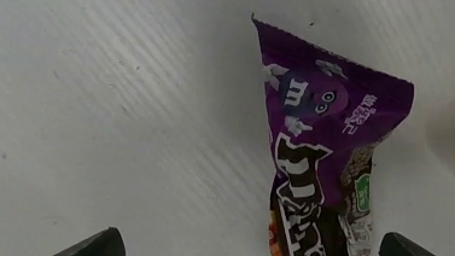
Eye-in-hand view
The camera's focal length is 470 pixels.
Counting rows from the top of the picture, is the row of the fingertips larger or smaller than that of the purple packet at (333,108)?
larger
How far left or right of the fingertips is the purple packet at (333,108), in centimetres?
right by 2.6 centimetres
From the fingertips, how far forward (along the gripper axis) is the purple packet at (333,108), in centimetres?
3.1 centimetres
